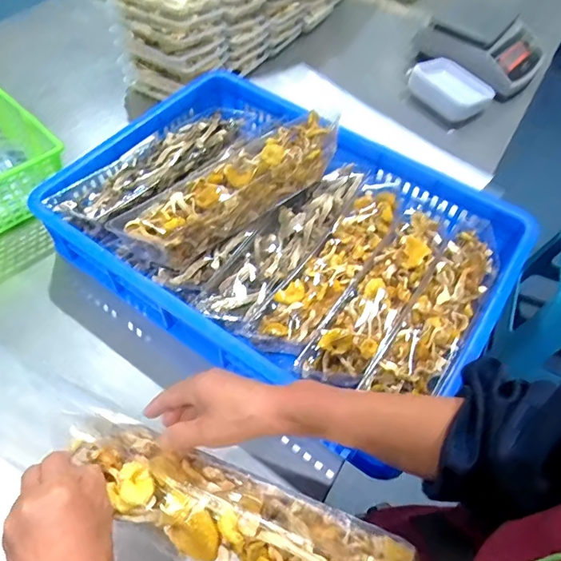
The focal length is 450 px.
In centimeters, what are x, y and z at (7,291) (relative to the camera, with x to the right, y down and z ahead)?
(-38.2, 1.5, 62.8)

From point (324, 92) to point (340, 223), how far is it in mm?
460

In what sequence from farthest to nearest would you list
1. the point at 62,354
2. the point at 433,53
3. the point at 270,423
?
the point at 433,53
the point at 62,354
the point at 270,423

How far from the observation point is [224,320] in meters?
0.549

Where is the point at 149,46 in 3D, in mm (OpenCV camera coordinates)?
(-232, -413, 792)

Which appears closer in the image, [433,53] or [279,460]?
[279,460]

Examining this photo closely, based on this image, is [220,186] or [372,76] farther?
[372,76]

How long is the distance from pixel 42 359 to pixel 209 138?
1.339 feet

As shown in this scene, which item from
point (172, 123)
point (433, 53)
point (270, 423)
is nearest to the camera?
point (270, 423)

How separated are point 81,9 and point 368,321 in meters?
1.027

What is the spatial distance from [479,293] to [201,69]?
61.7cm

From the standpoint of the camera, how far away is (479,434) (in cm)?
31.2

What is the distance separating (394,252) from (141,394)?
0.378 metres

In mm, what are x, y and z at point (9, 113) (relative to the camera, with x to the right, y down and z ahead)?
(-426, -262, 704)

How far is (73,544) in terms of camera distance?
11.85 inches

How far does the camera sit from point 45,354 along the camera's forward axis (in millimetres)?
581

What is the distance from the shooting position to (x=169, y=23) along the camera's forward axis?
73.9 centimetres

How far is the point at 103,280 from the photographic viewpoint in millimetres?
622

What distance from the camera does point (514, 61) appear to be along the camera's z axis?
1.062 meters

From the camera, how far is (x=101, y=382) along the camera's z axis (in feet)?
1.859

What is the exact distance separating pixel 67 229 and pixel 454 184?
1.772 feet

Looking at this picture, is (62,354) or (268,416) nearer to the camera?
(268,416)

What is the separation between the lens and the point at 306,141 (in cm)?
61.5
